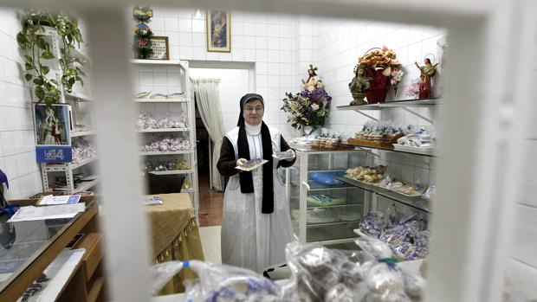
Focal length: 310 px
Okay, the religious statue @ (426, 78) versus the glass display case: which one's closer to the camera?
The religious statue

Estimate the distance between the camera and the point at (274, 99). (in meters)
3.96 meters

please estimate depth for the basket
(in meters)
2.40 meters

